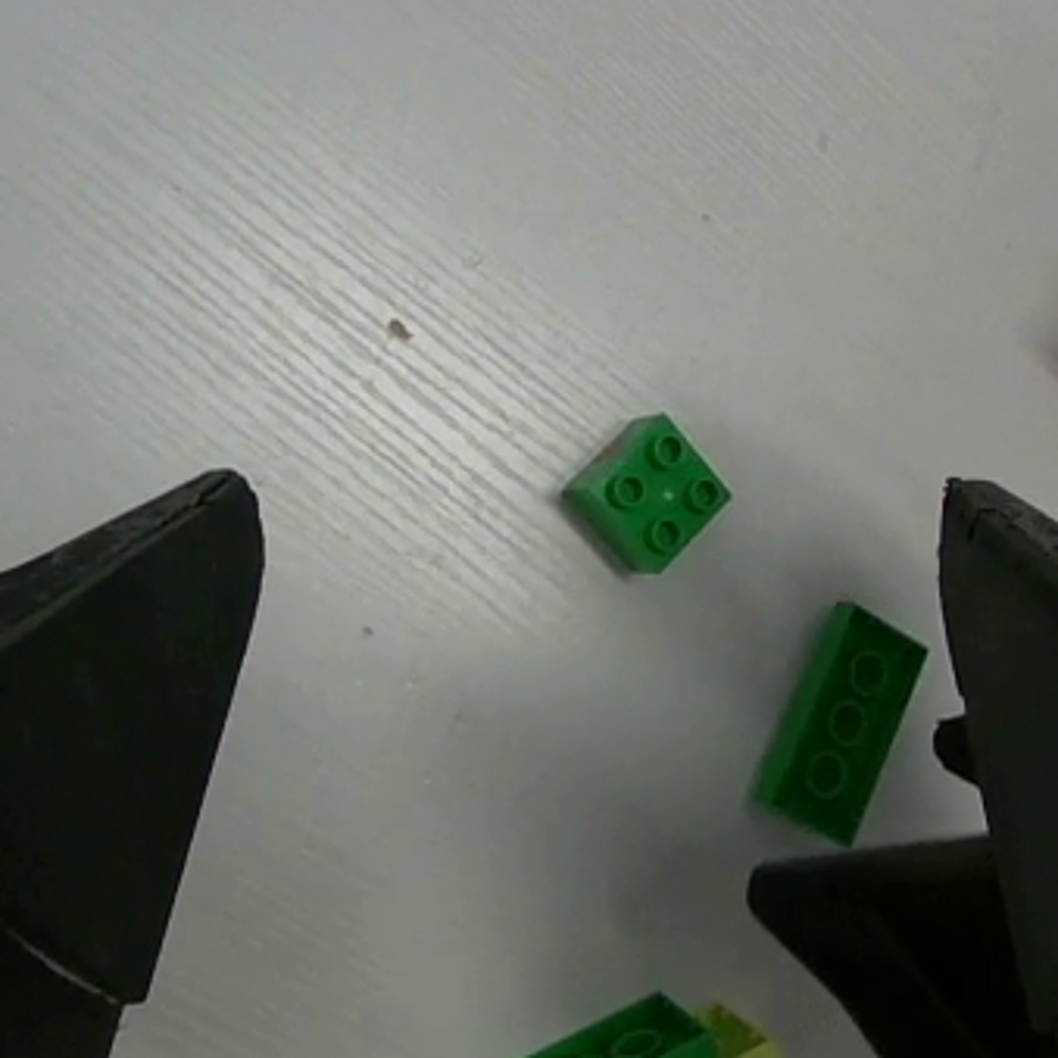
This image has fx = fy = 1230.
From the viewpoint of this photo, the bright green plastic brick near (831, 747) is 14 inches away.
